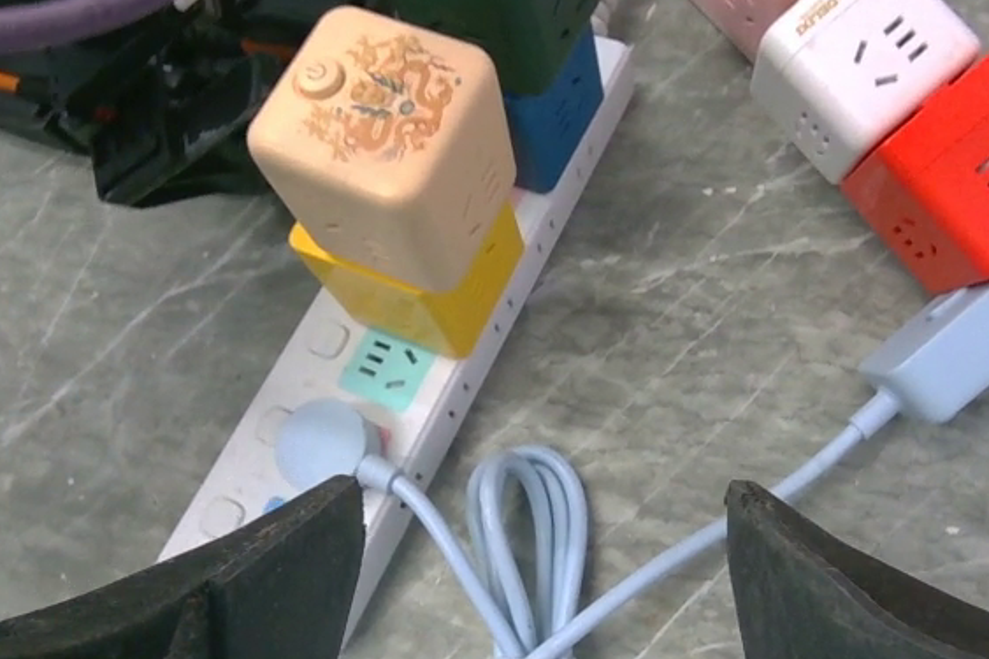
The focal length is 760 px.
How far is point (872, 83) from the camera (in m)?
0.266
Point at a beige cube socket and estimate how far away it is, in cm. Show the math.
Location: (378, 137)
Endpoints: (279, 79), (502, 206)
Apparent size = sqrt((502 - 279)^2 + (206 - 79)^2) = 257 px
True size: about 7.4 cm
Depth = focal length * true size / apparent size = 760 * 7.4 / 257 = 21.9 cm
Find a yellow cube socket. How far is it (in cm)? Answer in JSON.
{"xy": [434, 318], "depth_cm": 27.2}
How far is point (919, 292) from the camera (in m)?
0.322
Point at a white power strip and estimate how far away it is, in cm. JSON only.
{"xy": [243, 489], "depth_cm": 29.9}
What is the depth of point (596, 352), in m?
0.335
